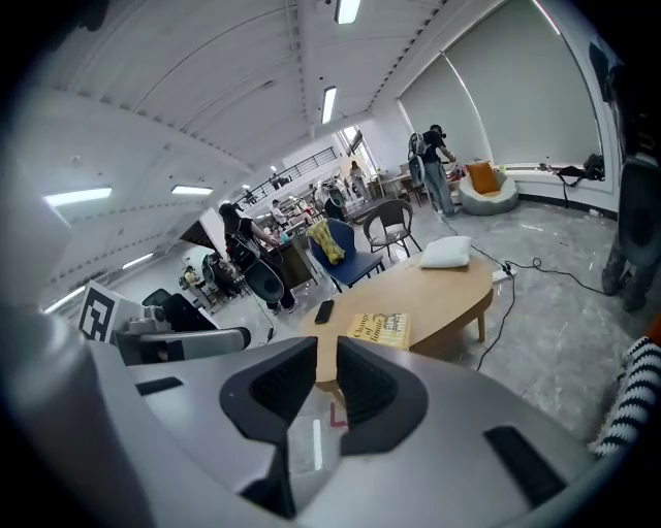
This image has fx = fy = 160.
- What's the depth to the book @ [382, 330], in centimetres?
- 52.3 centimetres
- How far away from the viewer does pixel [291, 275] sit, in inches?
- 82.9 inches
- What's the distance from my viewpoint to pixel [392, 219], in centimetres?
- 158.7 centimetres
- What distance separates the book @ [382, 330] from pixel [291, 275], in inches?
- 68.7 inches
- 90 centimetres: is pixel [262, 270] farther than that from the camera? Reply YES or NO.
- YES
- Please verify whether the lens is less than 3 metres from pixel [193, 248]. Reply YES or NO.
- NO
